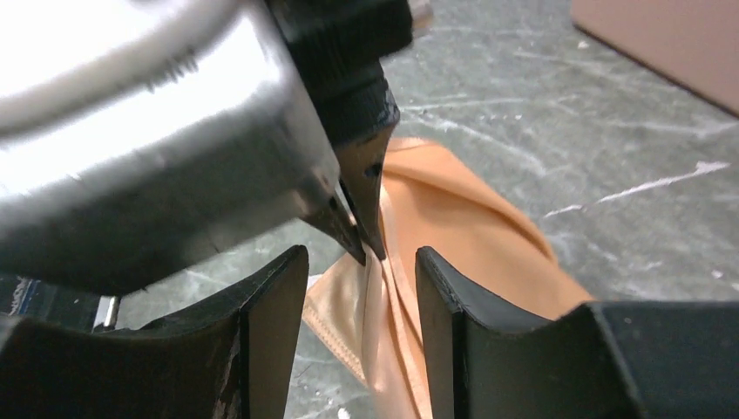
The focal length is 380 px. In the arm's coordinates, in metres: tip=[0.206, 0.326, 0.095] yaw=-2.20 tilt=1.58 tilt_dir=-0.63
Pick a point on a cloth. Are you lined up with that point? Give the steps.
Cloth: at (444, 213)
Going straight down, the gripper lands at: (361, 255)
Error right in the image: about 0.044 m
Error up in the image: about 0.078 m
Image right, in the arm's axes = (cos(yaw), sin(yaw)) = (cos(-2.20), sin(-2.20)) = (-0.589, -0.808)
Image up, in the arm's axes = (-sin(yaw), cos(yaw)) = (0.808, -0.589)
Move = error right * image right + error up * image up = 0.044 * (-0.589, -0.808) + 0.078 * (0.808, -0.589) = (0.037, -0.081) m
New position = tip + move = (0.206, 0.326) + (0.037, -0.081) = (0.243, 0.245) m
Distance to move = sqrt(0.037^2 + (-0.081)^2) = 0.089 m
Lined up (within 0.02 m)? 0.089 >= 0.02, so no
